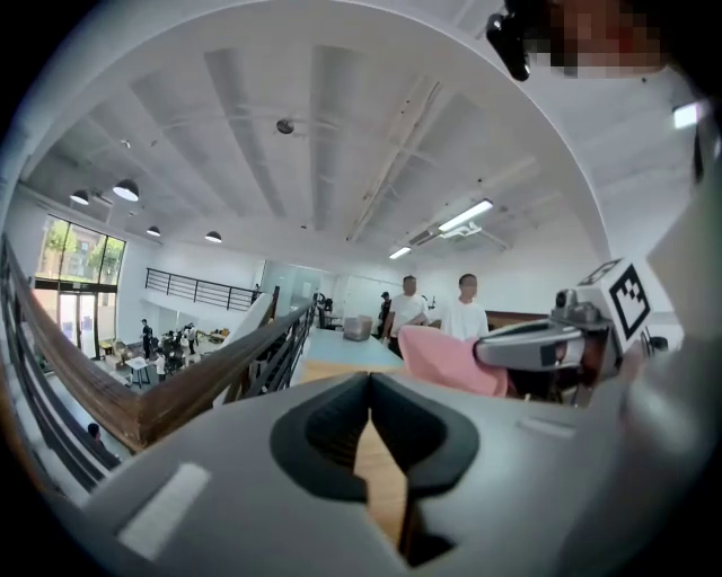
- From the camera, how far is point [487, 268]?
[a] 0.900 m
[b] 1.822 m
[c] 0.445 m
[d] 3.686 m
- d
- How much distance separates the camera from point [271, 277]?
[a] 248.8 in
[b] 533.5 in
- a
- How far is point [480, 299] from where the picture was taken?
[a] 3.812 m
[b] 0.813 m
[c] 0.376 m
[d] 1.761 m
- a
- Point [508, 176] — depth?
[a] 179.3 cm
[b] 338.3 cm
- a
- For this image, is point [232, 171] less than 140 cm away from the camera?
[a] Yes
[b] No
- b
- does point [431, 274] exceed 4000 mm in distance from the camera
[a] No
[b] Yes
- b
